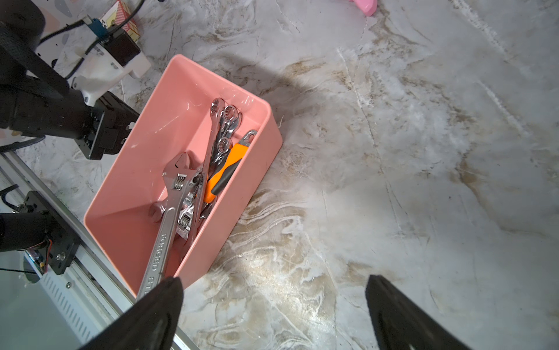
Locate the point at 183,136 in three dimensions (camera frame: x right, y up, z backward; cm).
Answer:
(-14.1, 5.4, -29.9)

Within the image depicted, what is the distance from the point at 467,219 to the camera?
0.197 meters

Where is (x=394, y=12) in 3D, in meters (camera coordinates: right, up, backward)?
(0.152, 0.191, -0.249)

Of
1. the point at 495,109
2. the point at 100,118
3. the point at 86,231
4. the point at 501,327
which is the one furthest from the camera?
the point at 86,231

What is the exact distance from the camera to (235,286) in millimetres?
261

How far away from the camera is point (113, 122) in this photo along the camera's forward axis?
0.813 ft

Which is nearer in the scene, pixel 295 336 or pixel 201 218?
pixel 295 336

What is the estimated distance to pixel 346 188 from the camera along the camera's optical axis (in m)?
0.236

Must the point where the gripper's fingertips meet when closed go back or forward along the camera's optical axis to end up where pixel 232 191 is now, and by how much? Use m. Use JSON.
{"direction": "forward", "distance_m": 0.108}

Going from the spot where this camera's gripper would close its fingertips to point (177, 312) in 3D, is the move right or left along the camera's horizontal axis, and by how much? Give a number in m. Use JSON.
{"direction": "left", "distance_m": 0.046}

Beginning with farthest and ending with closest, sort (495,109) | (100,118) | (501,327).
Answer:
(100,118) > (495,109) > (501,327)

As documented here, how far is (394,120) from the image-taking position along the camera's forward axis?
0.231 metres

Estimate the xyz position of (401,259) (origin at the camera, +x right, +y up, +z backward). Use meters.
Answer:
(0.135, -0.085, -0.209)

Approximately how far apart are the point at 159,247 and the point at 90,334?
262 millimetres

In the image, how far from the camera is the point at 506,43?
20.8 centimetres

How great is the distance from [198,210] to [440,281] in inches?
11.08

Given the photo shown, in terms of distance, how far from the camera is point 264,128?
191 millimetres

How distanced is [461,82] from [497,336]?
0.235 m

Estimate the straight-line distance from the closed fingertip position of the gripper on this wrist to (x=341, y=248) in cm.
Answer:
15.7

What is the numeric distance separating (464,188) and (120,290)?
492 millimetres

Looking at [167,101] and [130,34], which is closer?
[167,101]

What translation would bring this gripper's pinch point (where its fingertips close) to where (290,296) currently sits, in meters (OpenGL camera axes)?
(0.018, -0.088, -0.143)

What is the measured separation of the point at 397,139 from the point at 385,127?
0.019m

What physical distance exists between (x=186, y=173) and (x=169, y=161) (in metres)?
0.051

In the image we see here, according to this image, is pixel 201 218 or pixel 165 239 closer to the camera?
pixel 165 239

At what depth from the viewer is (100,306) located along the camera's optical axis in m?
0.327

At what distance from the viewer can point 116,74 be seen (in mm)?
237
